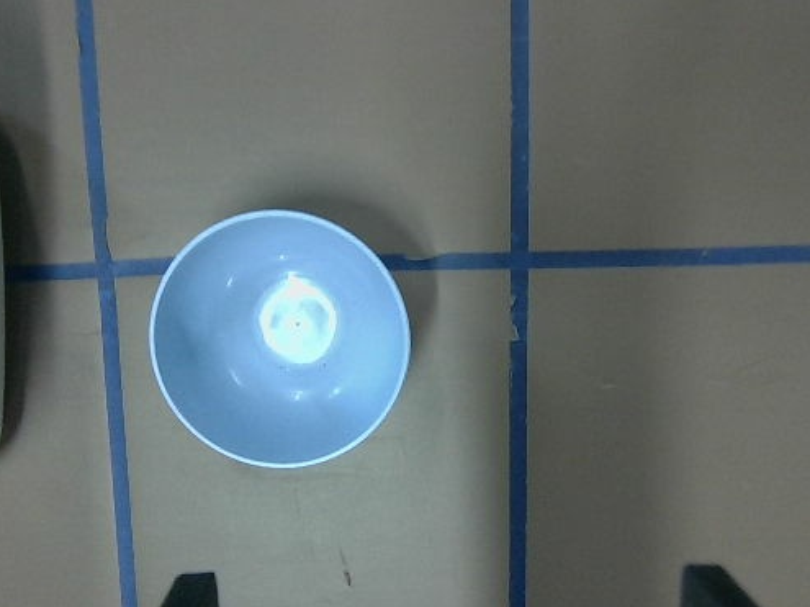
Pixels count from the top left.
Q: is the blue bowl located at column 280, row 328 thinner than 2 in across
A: No.
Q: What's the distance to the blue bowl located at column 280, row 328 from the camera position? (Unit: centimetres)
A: 43.8
